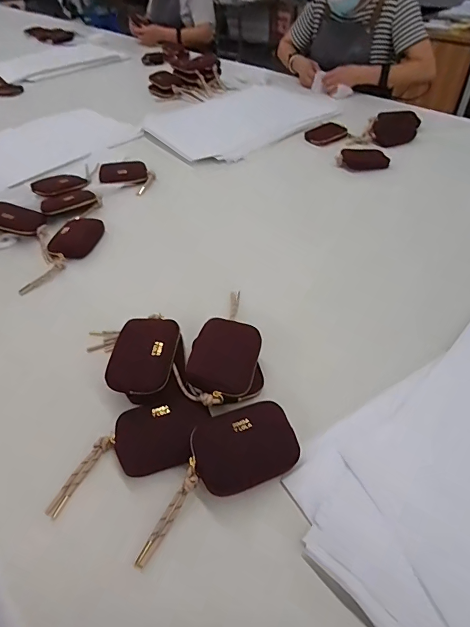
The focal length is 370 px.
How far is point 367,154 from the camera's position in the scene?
92.7 centimetres

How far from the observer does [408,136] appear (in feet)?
3.31

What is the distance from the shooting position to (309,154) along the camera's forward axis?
0.97 meters

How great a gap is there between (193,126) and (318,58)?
585 mm

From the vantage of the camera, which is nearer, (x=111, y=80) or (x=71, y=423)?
(x=71, y=423)

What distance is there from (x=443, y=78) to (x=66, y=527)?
104.61 inches

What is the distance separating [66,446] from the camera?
52.4cm

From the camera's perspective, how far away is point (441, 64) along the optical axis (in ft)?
6.81

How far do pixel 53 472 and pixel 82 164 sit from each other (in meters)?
0.76

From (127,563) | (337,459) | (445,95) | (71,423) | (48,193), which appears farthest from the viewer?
(445,95)

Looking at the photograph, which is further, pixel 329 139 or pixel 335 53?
pixel 335 53

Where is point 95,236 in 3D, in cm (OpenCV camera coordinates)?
(-27.7, -15.3, 74.4)

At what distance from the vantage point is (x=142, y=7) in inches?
83.79

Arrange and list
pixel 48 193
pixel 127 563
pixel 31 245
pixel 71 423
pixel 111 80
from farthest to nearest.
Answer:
pixel 111 80 > pixel 48 193 > pixel 31 245 > pixel 71 423 > pixel 127 563

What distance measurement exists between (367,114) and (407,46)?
0.26 metres

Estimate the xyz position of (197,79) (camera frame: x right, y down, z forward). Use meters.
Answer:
(-0.134, -0.829, 1.323)

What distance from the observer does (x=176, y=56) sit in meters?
1.54

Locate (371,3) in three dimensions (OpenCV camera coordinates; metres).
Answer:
(0.425, -0.967, 1.168)

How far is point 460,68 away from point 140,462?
8.383 ft

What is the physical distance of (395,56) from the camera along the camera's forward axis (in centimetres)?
123.1

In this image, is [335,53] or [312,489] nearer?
[312,489]

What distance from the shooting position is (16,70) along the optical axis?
1755mm

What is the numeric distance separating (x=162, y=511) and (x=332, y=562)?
7.03 inches
